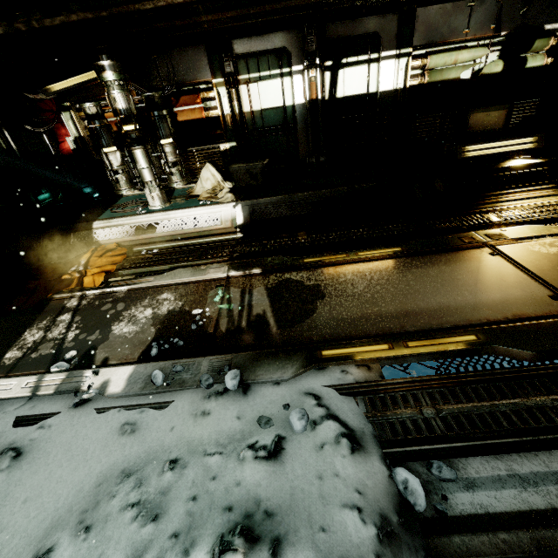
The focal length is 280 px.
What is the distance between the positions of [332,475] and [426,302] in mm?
2088

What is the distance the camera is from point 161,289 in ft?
12.8

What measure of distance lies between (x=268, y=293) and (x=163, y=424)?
1.81 metres

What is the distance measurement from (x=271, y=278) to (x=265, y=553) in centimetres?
283

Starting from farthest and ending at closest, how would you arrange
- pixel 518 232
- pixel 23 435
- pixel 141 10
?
pixel 141 10 → pixel 518 232 → pixel 23 435

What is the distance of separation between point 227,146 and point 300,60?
2.27 m

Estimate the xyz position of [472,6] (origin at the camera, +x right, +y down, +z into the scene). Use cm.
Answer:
(364, -514, 527)

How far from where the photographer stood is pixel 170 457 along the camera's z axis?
73.3 inches

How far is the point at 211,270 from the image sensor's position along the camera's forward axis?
13.4 ft

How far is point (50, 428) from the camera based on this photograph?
7.38ft

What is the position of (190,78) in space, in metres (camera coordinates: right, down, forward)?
(-1.83, -4.15, 5.77)

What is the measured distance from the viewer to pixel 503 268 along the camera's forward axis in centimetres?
330

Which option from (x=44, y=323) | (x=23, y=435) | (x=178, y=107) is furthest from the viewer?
(x=178, y=107)

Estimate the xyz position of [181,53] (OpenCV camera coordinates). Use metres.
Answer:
(-1.93, -4.48, 5.55)

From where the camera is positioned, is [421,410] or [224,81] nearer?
[421,410]

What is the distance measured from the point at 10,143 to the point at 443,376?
32.2 ft

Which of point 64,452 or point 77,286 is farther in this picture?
point 77,286

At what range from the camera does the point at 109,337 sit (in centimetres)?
317

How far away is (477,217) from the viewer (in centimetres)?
452

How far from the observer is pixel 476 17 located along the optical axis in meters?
5.36

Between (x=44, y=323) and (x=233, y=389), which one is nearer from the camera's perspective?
(x=233, y=389)

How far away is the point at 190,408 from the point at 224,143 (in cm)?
595

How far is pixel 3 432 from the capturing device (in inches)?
89.9
